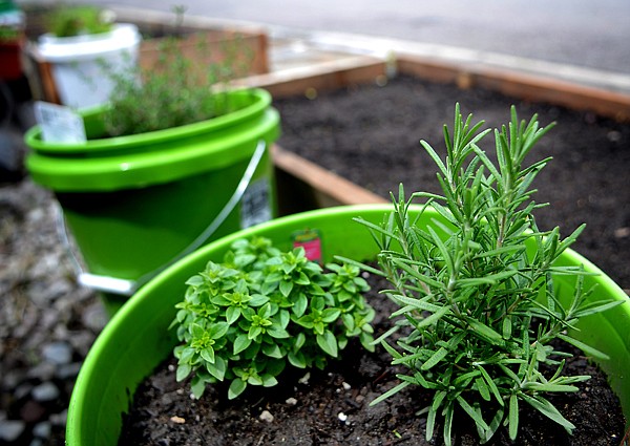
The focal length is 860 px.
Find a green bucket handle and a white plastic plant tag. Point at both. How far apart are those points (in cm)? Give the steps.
Green bucket handle: at (145, 278), depth ≈ 111.8 cm
White plastic plant tag: at (59, 123), depth ≈ 111.7 cm
Offset in the image plane ≈ 23.1 cm
Depth offset = 111.8 − 111.7 = 0.1 cm
Distance = √(offset in the image plane² + depth offset²) = √(23.1² + 0.1²) = 23.1 cm
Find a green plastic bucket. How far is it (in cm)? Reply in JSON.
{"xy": [160, 188], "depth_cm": 107.6}
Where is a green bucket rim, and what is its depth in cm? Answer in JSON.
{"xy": [158, 152], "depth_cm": 107.4}
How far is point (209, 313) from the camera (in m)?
0.802
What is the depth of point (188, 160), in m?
1.066
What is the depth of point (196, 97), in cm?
124.1
